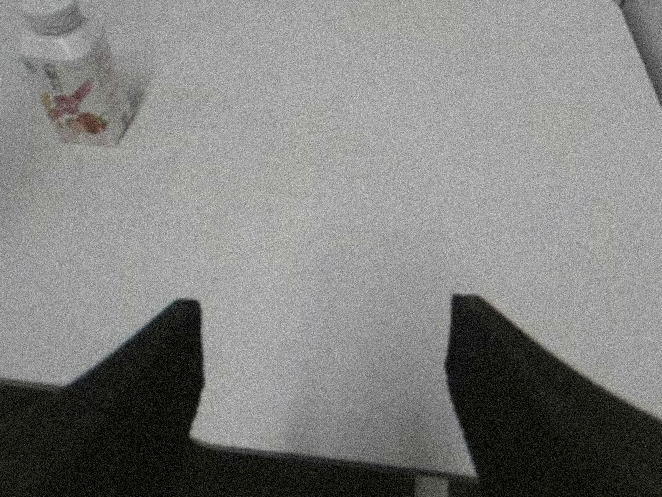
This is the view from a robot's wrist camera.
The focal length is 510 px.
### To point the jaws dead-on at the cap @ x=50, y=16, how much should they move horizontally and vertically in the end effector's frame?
173 mm left, 62 mm up

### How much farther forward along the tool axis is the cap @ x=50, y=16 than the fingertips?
261 mm

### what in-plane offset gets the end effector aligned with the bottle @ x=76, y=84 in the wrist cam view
172 mm left, 17 mm up

